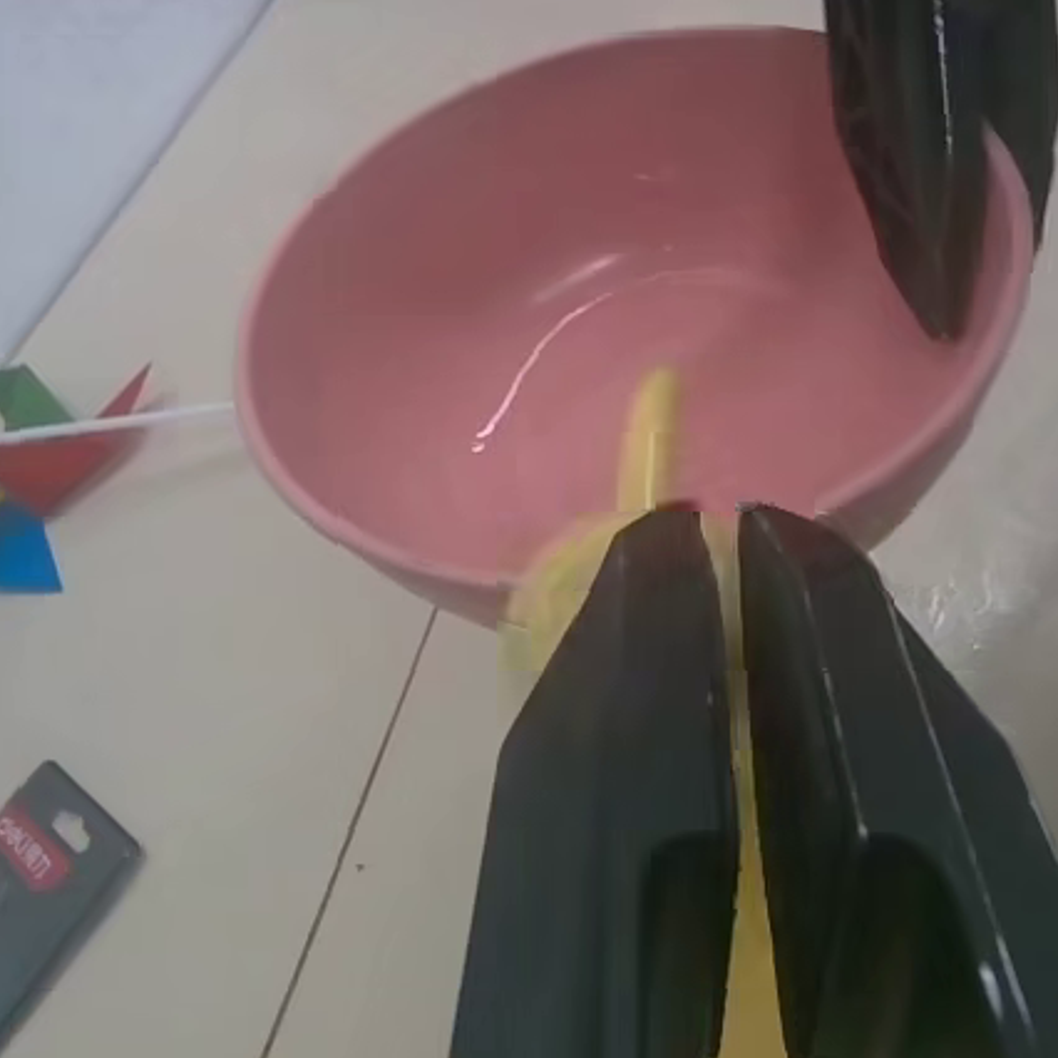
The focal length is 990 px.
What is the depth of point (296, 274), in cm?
17.7
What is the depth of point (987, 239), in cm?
14.4
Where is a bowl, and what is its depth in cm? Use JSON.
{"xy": [637, 204], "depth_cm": 21.0}
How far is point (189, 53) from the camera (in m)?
0.71
